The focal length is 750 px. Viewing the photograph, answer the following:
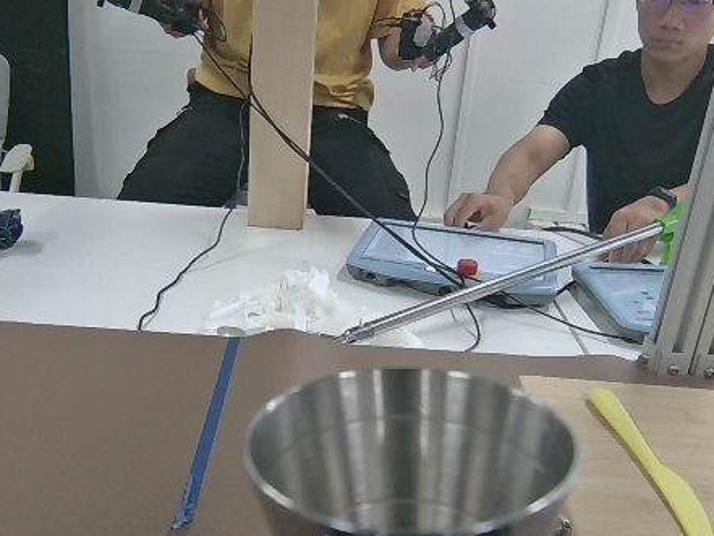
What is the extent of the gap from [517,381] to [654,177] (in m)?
1.11

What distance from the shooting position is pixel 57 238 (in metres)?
1.15

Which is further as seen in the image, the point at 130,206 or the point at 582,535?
the point at 130,206

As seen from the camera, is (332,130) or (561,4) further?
(561,4)

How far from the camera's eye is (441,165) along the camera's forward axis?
2.61m

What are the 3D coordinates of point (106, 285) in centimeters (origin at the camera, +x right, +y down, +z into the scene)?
(-33.5, 2.4, 99.8)

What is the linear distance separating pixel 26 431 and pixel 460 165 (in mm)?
2232

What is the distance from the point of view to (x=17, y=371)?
0.58m

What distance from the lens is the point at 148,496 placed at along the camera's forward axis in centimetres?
46.4

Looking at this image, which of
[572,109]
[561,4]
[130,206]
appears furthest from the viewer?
[561,4]

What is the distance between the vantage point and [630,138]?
1573 mm

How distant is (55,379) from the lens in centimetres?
57.9

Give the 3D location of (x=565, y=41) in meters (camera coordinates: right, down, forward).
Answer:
(0.683, -0.743, 2.488)

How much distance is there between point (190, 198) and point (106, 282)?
0.50m

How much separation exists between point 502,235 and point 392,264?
9.30 inches

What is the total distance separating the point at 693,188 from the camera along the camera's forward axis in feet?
2.00

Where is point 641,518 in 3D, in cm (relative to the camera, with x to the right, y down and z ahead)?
(17.2, 15.2, 45.7)

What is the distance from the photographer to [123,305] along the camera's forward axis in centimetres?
95.1

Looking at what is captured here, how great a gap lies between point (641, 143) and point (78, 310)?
1.17 metres

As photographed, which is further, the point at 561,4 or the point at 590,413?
the point at 561,4

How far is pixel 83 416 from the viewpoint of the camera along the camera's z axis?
0.54 meters

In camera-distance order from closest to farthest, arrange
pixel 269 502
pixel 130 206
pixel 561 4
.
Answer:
pixel 269 502 → pixel 130 206 → pixel 561 4

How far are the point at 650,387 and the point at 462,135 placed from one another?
2.04m
